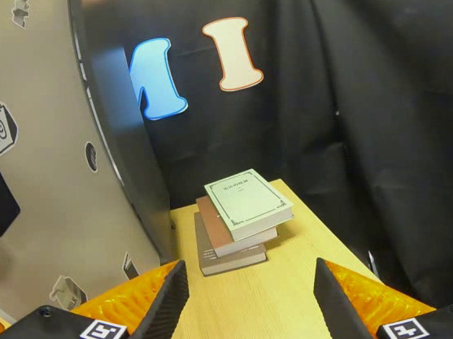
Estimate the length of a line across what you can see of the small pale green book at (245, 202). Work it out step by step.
Actual size ≈ 13.3 cm
Edges: (219, 213), (277, 191)
Size in the image = √((277 - 219)² + (213 - 191)²) = 62 px
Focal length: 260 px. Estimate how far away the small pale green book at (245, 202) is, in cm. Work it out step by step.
Distance = focal length · actual size / size in the image = 260 · 13.3 / 62 = 55.8 cm
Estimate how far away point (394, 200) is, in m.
0.646
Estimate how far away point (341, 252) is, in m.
0.471
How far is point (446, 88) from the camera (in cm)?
46.0
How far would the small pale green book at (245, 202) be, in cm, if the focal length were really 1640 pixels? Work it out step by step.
Distance = focal length · actual size / size in the image = 1640 · 13.3 / 62 = 351.8 cm
